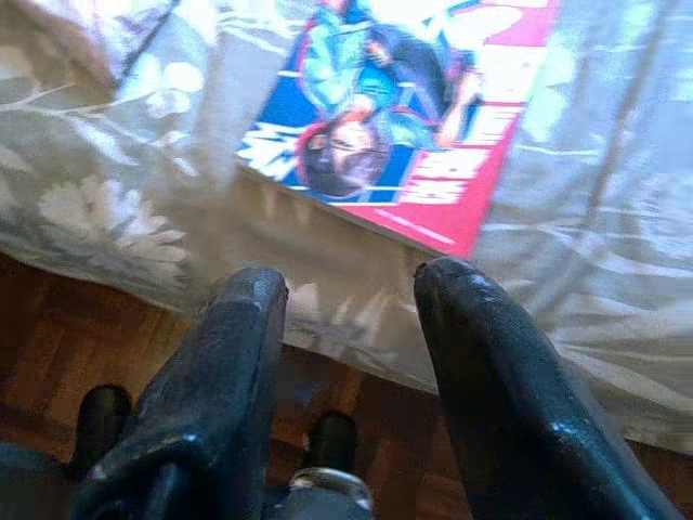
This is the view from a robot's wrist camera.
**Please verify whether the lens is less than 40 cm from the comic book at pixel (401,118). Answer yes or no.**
yes

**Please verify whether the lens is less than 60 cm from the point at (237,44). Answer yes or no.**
yes

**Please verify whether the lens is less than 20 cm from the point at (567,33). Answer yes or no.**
no

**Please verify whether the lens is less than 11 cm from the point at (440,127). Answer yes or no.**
no

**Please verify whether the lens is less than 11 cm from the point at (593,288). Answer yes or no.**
no

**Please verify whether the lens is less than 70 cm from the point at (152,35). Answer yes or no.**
yes

